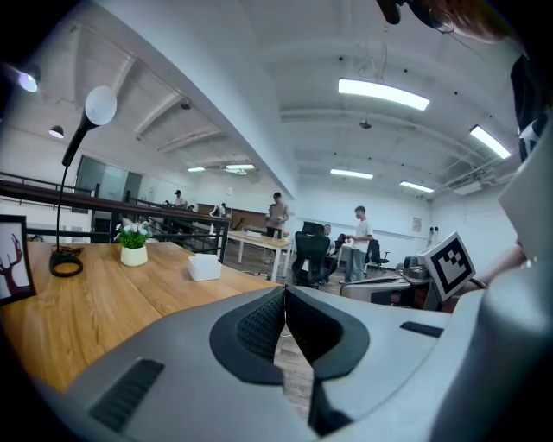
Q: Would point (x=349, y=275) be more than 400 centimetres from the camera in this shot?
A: No.
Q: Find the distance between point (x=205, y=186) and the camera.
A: Around 550.1 centimetres.
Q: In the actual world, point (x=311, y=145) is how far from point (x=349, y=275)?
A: Around 359.7 centimetres.
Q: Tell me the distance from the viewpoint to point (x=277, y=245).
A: Around 194.1 centimetres.
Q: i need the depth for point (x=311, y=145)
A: Around 354.0 centimetres.
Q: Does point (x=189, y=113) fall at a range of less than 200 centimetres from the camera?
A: No.
